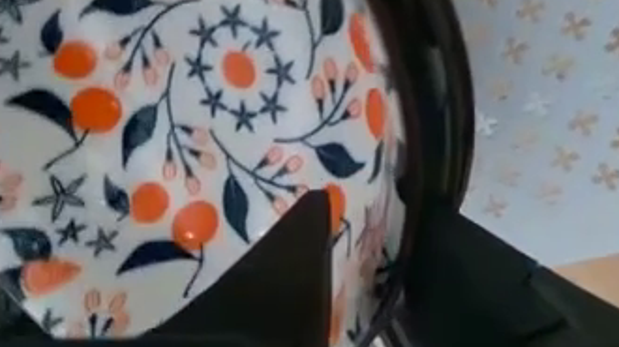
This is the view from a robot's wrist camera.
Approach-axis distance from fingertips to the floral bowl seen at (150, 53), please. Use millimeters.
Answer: 59
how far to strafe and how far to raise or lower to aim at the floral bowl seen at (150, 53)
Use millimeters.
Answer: left by 53, up by 16
